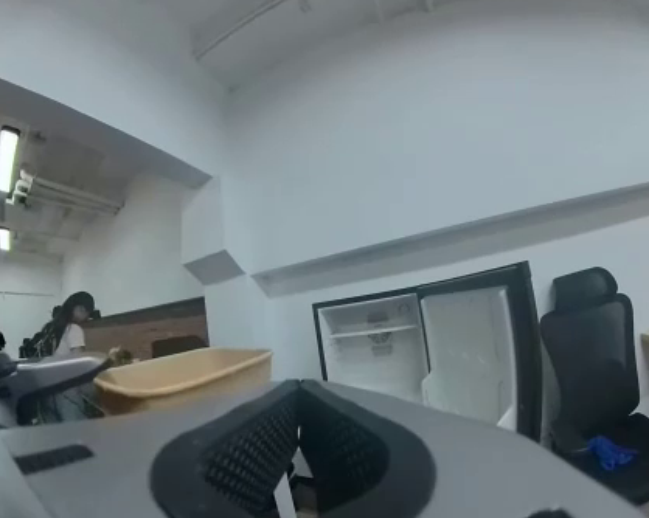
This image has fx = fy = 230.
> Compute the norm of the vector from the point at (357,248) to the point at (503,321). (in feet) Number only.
2.7
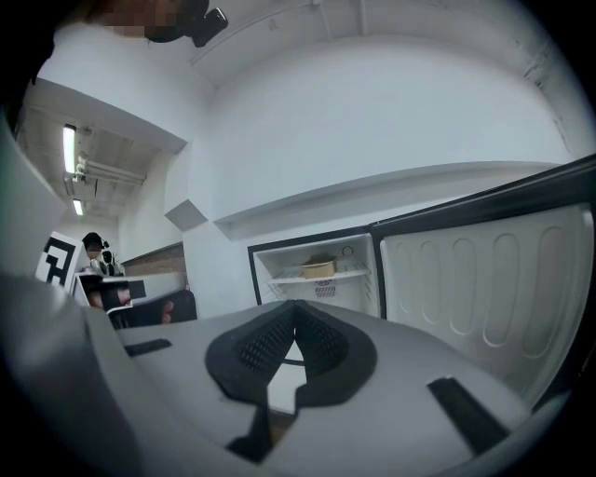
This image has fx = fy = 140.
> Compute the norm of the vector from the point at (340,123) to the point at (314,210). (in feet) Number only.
1.7
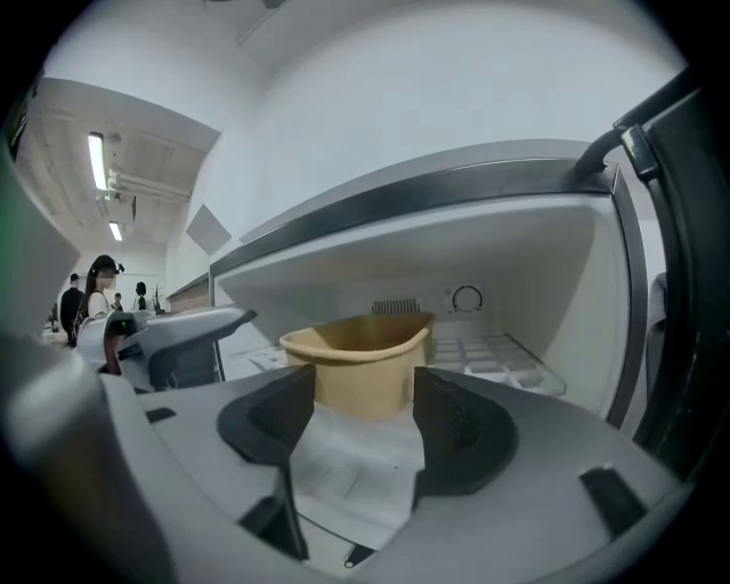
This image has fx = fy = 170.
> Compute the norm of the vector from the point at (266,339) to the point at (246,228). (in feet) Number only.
2.0
